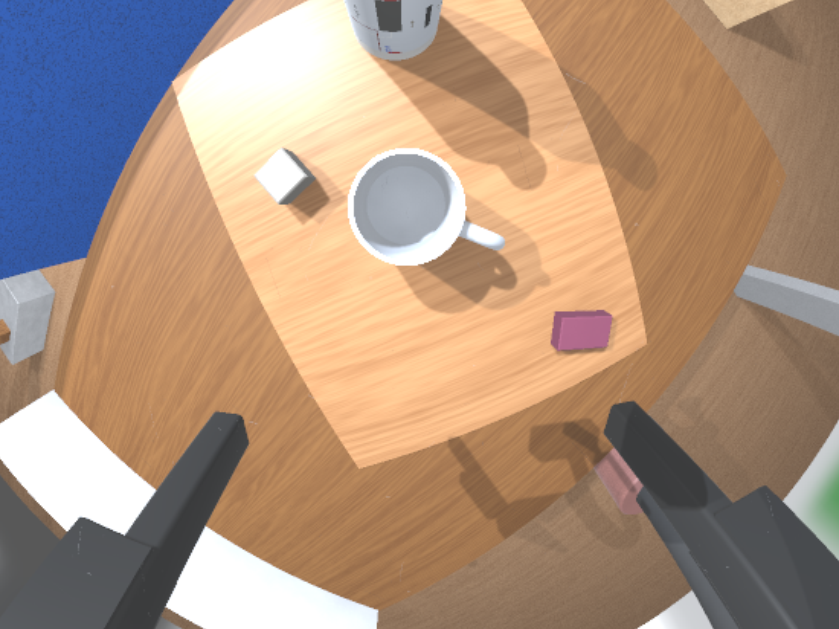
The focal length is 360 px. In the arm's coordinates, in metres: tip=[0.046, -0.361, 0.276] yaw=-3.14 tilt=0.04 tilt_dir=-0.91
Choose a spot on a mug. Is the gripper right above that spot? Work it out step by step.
Mug: at (411, 208)
Going straight down, the gripper lands at: (414, 277)
Offset right in the picture ~ -0.003 m
Offset up in the picture ~ 0.055 m
Picture right, in the arm's axes = (cos(yaw), sin(yaw)) = (cos(-3.14), sin(-3.14)) = (-1.000, -0.002)
Picture up, in the arm's axes = (-sin(yaw), cos(yaw)) = (0.002, -1.000)
Move = offset right * picture right + offset up * picture up = -0.003 * (-1.000, -0.002) + 0.055 * (0.002, -1.000) = (0.003, -0.055) m
Target = tip + move = (0.046, -0.361) + (0.003, -0.055) = (0.049, -0.416) m
Length of the move = sqrt(0.003**2 + (-0.055)**2) = 0.055 m
Lined up (within 0.02 m)? 0.055 >= 0.02, so no
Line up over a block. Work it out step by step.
Block: at (284, 176)
Going straight down, the gripper lands at: (414, 277)
Offset right in the picture ~ -0.094 m
Offset up in the picture ~ 0.079 m
Picture right, in the arm's axes = (cos(yaw), sin(yaw)) = (cos(-3.14), sin(-3.14)) = (-1.000, -0.002)
Picture up, in the arm's axes = (-sin(yaw), cos(yaw)) = (0.002, -1.000)
Move = offset right * picture right + offset up * picture up = -0.094 * (-1.000, -0.002) + 0.079 * (0.002, -1.000) = (0.094, -0.079) m
Target = tip + move = (0.046, -0.361) + (0.094, -0.079) = (0.140, -0.440) m
Length of the move = sqrt(0.094**2 + (-0.079)**2) = 0.123 m
Lined up before moving (within 0.02 m)? 0.123 >= 0.02, so no
